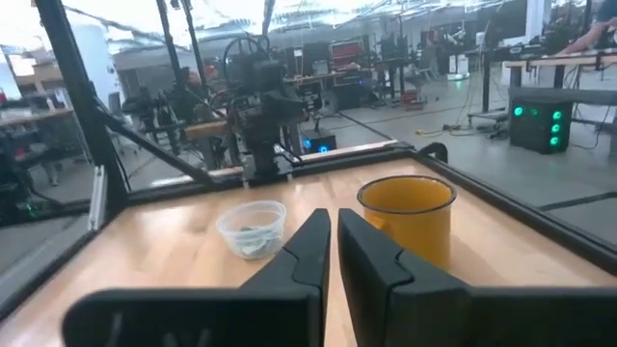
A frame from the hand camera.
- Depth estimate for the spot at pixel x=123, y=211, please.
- 0.73 metres.
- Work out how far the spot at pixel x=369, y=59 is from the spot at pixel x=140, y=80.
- 3.35 metres.
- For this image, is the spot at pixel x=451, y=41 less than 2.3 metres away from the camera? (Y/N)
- N.
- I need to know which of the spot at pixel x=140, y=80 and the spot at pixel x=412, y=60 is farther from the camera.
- The spot at pixel x=412, y=60.
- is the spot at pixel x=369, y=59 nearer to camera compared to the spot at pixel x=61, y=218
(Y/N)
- N.
